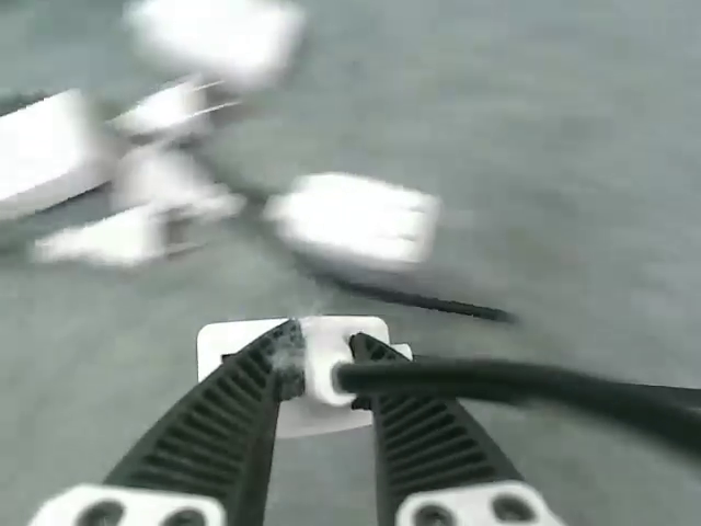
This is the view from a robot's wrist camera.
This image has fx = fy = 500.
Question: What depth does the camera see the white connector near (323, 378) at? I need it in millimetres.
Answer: 115 mm.

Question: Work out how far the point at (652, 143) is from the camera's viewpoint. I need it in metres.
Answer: 0.237 m.

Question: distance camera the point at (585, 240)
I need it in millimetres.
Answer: 222 mm.

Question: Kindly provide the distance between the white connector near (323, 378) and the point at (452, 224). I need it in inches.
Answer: 4.8 in.

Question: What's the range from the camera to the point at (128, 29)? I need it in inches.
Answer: 8.6 in.

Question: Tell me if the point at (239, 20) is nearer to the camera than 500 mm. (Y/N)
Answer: Y.

